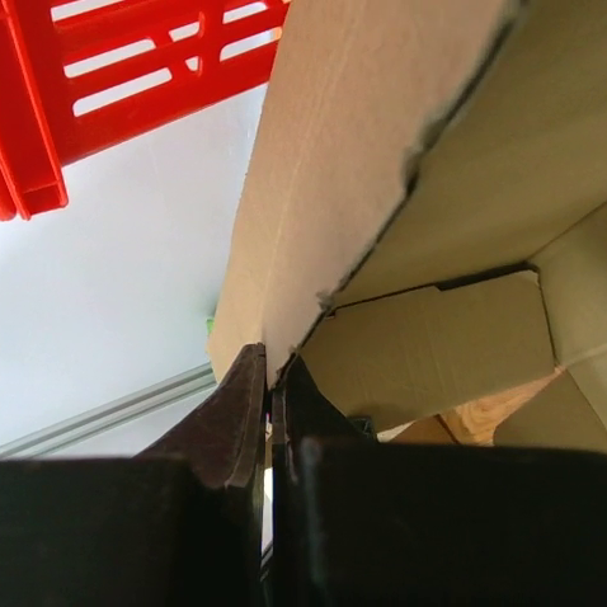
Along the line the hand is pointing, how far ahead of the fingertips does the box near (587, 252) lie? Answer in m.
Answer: 0.10 m
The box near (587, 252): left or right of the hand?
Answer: right
